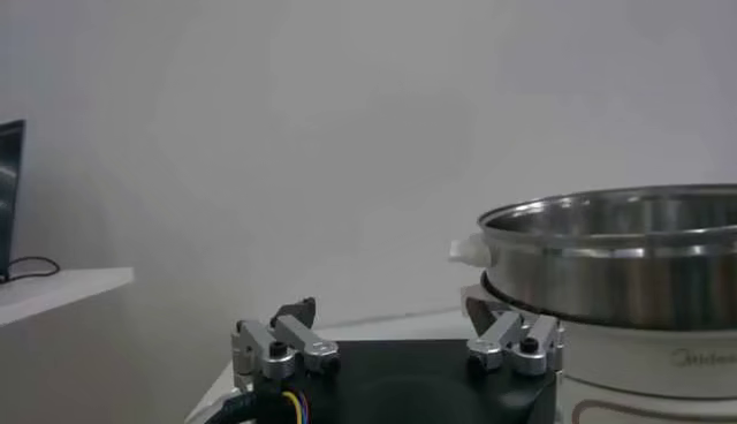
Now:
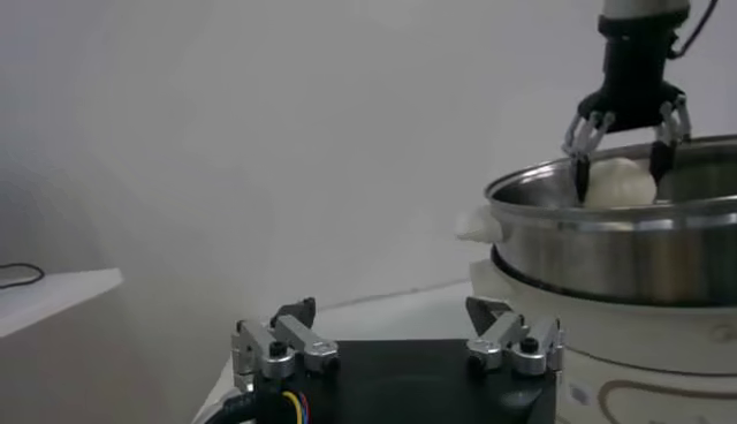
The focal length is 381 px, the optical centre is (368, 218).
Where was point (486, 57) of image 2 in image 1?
[492, 96]
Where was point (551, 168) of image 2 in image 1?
[541, 205]
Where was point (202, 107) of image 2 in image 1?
[222, 124]
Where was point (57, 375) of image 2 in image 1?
[53, 371]
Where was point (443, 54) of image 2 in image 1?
[452, 91]
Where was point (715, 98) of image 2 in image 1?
[707, 150]
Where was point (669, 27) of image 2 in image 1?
moved
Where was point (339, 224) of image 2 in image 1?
[342, 243]
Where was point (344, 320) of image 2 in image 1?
[340, 337]
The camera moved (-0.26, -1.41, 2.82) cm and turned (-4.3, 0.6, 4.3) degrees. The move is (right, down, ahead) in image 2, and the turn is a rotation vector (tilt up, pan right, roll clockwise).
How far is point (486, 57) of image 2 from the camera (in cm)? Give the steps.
In image 1: (492, 96)
Lens distortion: small
Corrected for the turn = (492, 96) rotated by (4.3, -0.6, -4.3) degrees = (480, 55)
Shift in x = 480 - 486 = -6 px, too small to triangulate
Depth by eye ≈ 64.2 cm
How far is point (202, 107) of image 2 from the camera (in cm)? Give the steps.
In image 1: (222, 124)
Lens distortion: small
Corrected for the turn = (222, 124) rotated by (4.3, -0.6, -4.3) degrees = (206, 104)
Shift in x = 206 - 202 = 4 px, too small to triangulate
Depth by eye ≈ 65.8 cm
